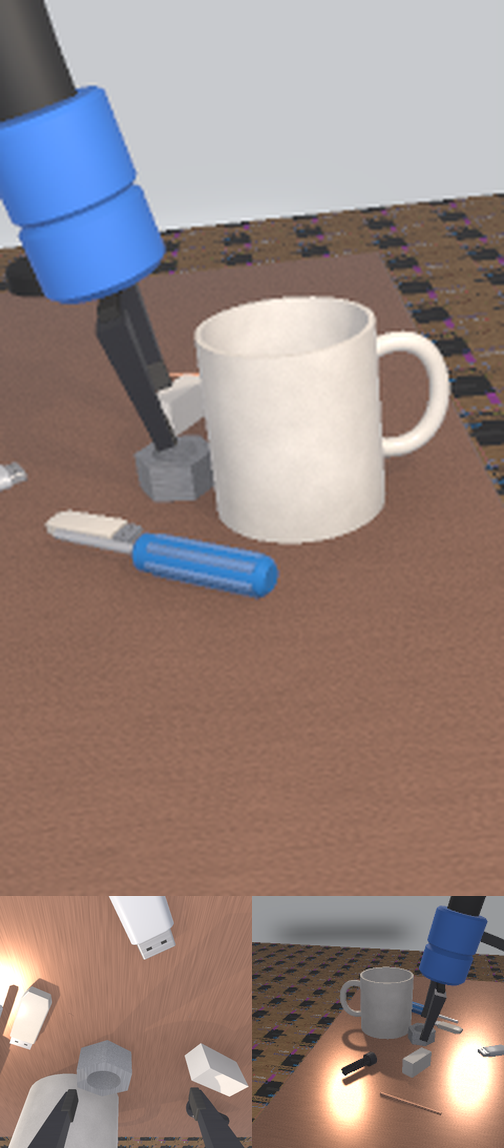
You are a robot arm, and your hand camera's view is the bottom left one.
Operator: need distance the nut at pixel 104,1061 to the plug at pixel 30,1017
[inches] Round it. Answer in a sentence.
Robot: Going straight from the nut at pixel 104,1061 to the plug at pixel 30,1017 covers 2in.
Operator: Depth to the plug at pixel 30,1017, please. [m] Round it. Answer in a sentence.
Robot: The plug at pixel 30,1017 appears at a camera distance of 0.13m.
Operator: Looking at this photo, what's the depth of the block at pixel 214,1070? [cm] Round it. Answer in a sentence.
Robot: Along the camera's viewing axis, the block at pixel 214,1070 is 14cm out.
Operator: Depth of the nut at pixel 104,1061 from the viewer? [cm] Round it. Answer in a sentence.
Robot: From the viewpoint of this photo, the nut at pixel 104,1061 is 14cm away.
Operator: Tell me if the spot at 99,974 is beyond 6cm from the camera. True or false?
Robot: true
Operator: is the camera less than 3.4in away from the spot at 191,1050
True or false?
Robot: false
